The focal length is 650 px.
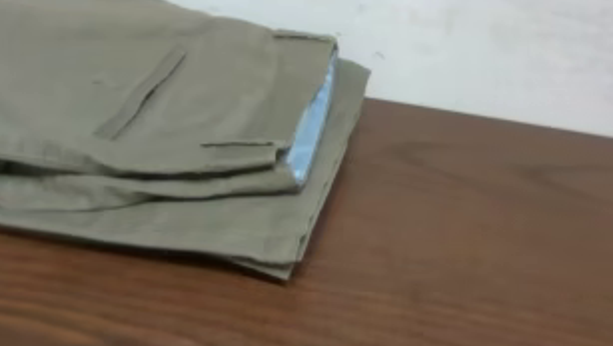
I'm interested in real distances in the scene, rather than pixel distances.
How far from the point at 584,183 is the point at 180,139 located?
32.8 cm

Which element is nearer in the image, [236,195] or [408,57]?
[236,195]

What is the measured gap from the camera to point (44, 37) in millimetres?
496

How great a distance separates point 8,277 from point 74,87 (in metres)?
0.150

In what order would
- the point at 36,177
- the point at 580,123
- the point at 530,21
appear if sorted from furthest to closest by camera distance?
the point at 580,123 > the point at 530,21 > the point at 36,177

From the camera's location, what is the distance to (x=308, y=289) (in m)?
0.369

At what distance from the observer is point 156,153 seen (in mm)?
399

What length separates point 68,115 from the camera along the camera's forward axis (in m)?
0.420

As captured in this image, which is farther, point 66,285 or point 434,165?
point 434,165

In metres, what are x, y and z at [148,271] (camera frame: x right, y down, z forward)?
(-0.087, 0.055, 0.367)

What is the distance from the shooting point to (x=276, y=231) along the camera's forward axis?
37.0cm

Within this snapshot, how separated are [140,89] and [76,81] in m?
0.043

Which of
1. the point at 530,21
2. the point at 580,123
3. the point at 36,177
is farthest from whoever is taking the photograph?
the point at 580,123

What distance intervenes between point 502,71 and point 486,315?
11.58 inches

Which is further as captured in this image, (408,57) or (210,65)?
(408,57)

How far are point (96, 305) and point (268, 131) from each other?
154 millimetres

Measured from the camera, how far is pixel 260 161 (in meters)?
0.392

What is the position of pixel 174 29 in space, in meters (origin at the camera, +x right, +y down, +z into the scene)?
(-0.102, -0.112, 0.527)

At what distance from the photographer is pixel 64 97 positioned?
43.8 centimetres

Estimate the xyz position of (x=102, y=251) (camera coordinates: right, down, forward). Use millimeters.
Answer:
(-114, 44, 376)

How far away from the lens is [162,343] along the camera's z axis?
1.057 feet

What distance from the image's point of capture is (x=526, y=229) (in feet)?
1.481

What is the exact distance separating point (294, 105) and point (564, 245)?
213mm
